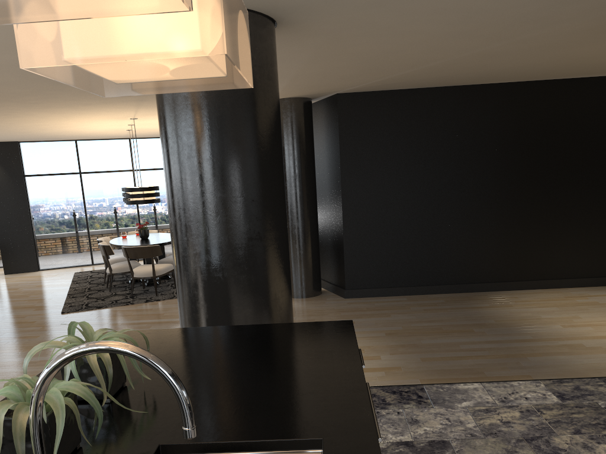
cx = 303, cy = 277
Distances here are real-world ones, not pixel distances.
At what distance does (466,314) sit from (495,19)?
339 cm

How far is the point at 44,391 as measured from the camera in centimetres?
84

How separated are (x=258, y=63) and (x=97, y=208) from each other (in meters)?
9.32

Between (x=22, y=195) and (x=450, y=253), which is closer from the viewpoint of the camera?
(x=450, y=253)

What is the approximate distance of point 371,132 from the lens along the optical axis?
684 cm

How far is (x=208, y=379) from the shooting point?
1.77 m

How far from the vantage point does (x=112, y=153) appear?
453 inches

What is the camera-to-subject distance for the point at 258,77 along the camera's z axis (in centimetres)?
331

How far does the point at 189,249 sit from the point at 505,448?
2.16 meters

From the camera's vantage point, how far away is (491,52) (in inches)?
191

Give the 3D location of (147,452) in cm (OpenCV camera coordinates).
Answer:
(-39, 44, 131)

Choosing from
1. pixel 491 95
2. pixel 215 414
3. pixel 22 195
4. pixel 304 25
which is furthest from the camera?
pixel 22 195

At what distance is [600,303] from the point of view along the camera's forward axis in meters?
6.28

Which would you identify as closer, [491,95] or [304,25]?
[304,25]

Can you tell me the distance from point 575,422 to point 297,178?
4.91 meters

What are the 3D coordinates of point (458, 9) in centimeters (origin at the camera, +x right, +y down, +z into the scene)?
(103, -176, 344)

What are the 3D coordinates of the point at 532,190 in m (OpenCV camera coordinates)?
(3.04, -1.14, 6.91)

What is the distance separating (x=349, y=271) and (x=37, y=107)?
4.49m

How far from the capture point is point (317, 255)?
7.45 m

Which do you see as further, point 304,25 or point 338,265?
point 338,265

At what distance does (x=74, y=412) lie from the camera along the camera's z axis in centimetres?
125

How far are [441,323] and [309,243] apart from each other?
2297mm

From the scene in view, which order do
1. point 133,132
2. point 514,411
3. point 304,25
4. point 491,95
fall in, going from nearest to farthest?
point 514,411
point 304,25
point 491,95
point 133,132
